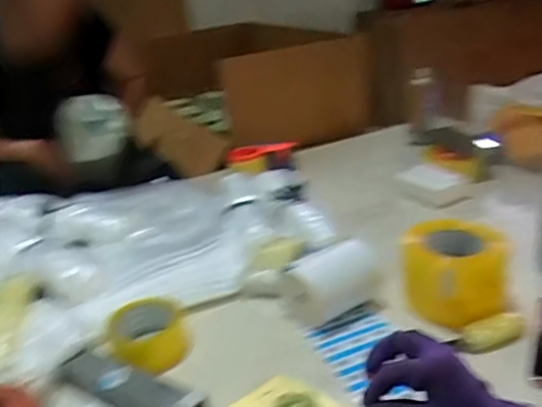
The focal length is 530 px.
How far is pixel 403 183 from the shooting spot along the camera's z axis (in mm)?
1021

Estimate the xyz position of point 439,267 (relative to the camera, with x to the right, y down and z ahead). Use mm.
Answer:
(212, 80, 664)

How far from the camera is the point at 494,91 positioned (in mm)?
1248

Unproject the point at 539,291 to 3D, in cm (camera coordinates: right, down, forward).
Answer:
(35.4, 11.6, 69.6)

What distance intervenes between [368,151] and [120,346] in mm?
784

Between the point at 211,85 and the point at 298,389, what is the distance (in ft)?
3.970

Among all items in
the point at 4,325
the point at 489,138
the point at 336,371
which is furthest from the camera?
the point at 489,138

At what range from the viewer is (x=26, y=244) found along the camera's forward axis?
2.869 feet

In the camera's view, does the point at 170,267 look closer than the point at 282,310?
No

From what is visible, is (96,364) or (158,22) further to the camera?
(158,22)

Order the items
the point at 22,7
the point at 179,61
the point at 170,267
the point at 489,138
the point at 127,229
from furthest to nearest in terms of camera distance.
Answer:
the point at 179,61 → the point at 22,7 → the point at 489,138 → the point at 127,229 → the point at 170,267

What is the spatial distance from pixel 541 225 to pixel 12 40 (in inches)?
55.01

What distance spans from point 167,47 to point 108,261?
0.897 m

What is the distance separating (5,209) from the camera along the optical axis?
3.231 feet

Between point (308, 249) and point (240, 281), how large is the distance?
13.0cm

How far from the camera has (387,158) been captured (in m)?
1.232

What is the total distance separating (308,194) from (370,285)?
291 millimetres

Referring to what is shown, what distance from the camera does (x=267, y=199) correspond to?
97.1cm

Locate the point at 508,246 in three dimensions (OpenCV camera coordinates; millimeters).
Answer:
(301, 54, 672)

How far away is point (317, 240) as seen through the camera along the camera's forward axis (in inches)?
33.54

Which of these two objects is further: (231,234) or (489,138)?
(489,138)

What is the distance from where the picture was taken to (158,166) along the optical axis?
4.362 feet

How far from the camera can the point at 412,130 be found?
1350mm
